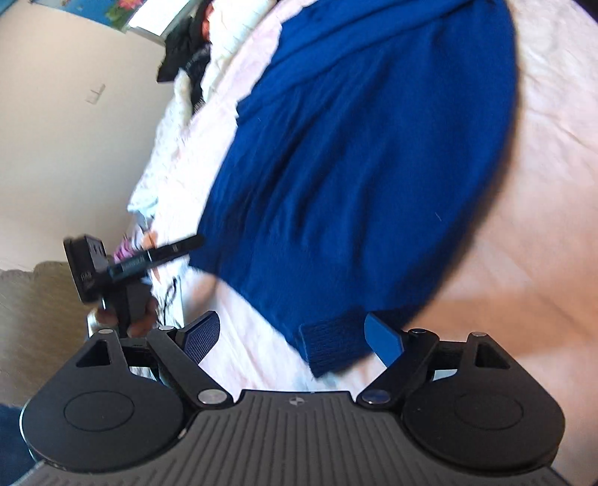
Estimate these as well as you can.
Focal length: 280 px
The distance from the camera to the surface at (300,162) minus the distance to the surface at (428,302) comes out to 0.109 m.
In this image, the depth of the surface at (459,127) is roughly 0.144 m.
The surface at (312,28) appears at a camera distance of 0.340 m.
Between the surface at (149,314) and the surface at (324,193), the one lying at greater depth is the surface at (149,314).
The surface at (517,172) sits 0.121 m from the camera.
